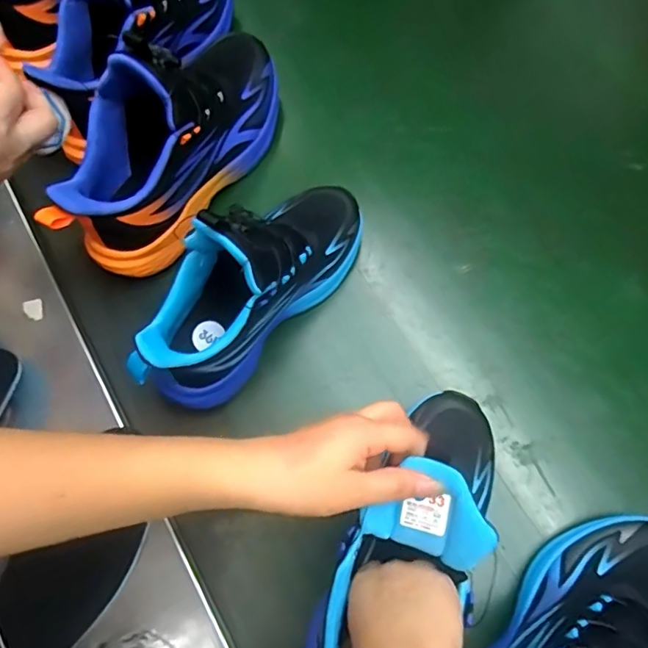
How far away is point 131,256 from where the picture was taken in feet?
1.509

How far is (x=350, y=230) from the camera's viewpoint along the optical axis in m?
0.456

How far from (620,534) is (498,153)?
356 mm

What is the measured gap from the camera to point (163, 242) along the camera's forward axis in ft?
1.541

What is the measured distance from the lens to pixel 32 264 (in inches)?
28.73

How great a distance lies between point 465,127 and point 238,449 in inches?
16.19

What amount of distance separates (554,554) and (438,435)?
122mm

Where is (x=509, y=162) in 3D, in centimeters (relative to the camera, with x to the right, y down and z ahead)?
(18.3, -16.0, 52.4)

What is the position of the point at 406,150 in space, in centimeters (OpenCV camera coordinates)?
(8.3, -17.4, 53.3)

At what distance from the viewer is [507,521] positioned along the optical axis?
41.9 cm

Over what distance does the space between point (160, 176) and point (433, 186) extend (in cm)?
25.6

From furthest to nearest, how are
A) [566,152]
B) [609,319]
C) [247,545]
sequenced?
[566,152] → [609,319] → [247,545]

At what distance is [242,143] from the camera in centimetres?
49.8

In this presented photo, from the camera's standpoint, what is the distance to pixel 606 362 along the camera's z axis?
0.459 metres

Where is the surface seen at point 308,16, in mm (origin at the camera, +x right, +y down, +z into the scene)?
(-18, -354, 611)

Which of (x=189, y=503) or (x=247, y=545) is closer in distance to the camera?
(x=189, y=503)

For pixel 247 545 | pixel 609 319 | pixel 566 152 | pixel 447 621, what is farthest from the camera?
pixel 566 152

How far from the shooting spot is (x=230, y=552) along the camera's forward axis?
0.421 metres

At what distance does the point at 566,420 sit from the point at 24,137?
1.538ft

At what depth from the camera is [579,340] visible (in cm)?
46.7

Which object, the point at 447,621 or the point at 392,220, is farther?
the point at 392,220

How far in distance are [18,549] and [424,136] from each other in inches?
18.96
